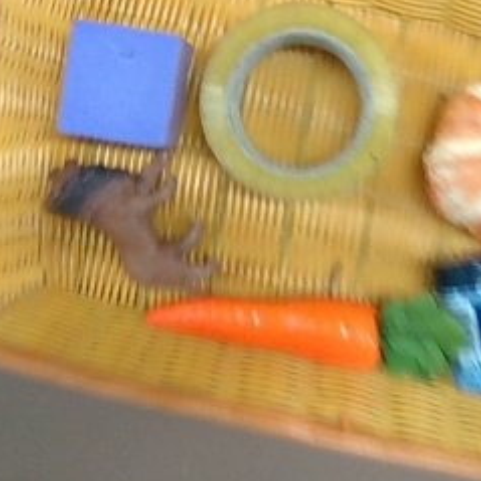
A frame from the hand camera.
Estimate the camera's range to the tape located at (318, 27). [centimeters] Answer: 43.8
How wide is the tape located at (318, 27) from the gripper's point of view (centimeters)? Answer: 11.3
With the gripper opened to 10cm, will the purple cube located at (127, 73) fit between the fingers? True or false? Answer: true
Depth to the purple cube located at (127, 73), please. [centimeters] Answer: 42.4
